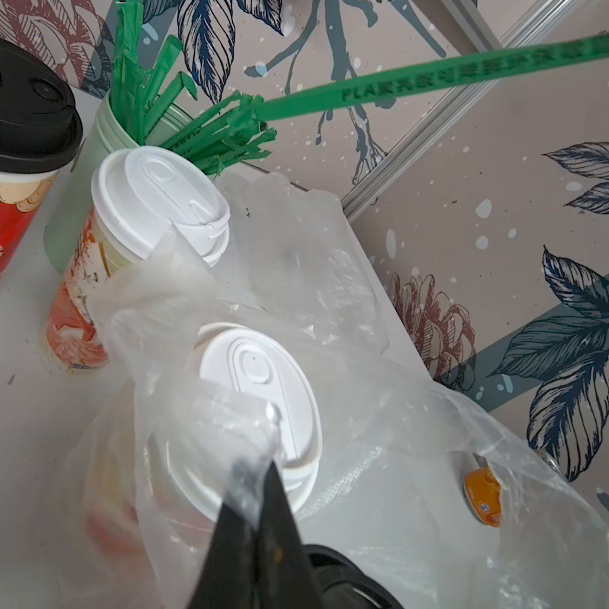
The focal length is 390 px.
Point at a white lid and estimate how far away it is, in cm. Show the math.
Position in the image: (151, 190)
Opposite edges: (92, 197), (228, 210)
Size in pixels = sqrt((228 - 92)^2 + (210 - 197)^2) = 137 px
True size ≈ 8.2 cm
Depth = focal length * true size / size in pixels = 390 * 8.2 / 137 = 23.3 cm
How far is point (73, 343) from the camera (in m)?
0.280
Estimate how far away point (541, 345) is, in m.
0.629
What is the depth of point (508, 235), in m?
0.693
